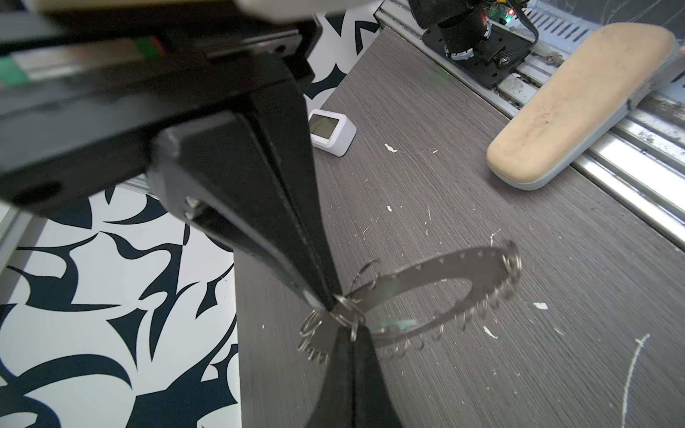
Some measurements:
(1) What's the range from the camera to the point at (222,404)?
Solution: 52 centimeters
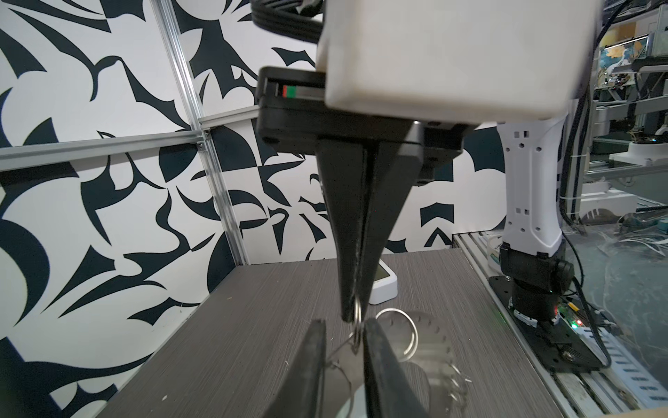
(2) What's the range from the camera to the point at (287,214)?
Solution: 78 centimeters
